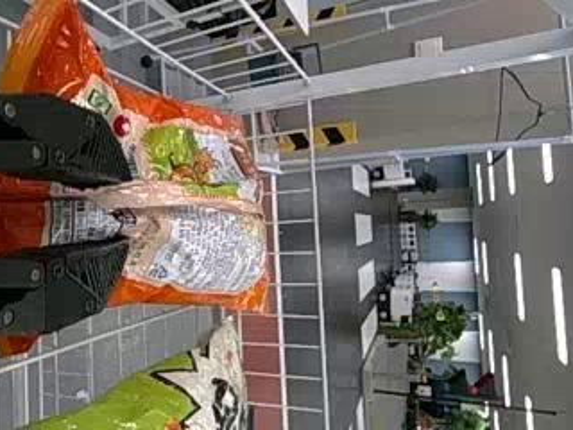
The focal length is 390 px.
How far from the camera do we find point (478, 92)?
1769mm

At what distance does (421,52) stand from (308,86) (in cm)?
174.4

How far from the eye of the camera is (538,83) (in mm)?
1685

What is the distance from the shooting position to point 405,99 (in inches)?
73.91

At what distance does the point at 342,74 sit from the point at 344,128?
1.698 m

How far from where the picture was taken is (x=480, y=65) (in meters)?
0.296

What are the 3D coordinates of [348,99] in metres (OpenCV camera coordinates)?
(0.305, -0.580, 1.968)

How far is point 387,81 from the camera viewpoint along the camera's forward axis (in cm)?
32.0

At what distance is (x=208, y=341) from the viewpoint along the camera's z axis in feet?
0.987

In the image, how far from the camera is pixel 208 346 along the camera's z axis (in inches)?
11.58

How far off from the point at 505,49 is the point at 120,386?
341 mm

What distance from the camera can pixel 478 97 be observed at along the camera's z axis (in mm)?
1771

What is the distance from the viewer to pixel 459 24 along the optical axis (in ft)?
5.865

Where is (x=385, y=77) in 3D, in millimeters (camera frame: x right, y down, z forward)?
(79, -111, 318)

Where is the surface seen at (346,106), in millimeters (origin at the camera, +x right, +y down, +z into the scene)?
(297, -546, 1975)

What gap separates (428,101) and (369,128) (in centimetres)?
28.8
